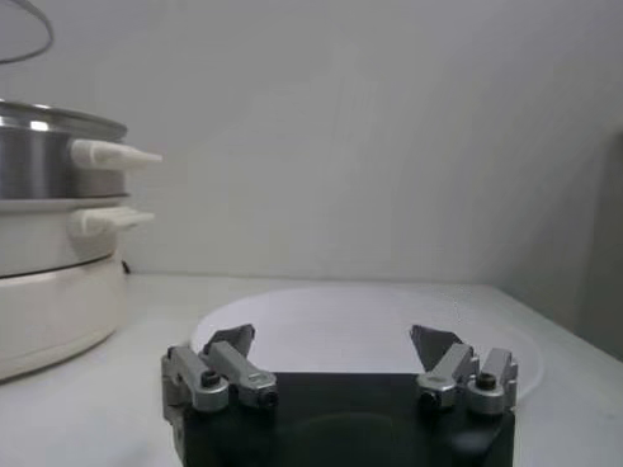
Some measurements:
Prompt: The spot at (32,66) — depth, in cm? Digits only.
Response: 70.8

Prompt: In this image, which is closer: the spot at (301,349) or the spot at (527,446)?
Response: spot at (527,446)

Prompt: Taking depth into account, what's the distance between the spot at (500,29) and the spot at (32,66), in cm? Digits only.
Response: 77.5

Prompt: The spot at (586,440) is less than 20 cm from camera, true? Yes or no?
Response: No.

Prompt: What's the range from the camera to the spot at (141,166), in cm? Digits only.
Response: 39.9

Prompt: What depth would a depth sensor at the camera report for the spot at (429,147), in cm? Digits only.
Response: 69.7

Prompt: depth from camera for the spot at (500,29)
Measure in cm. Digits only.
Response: 67.1

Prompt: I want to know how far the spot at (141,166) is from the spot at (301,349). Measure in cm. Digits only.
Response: 23.2

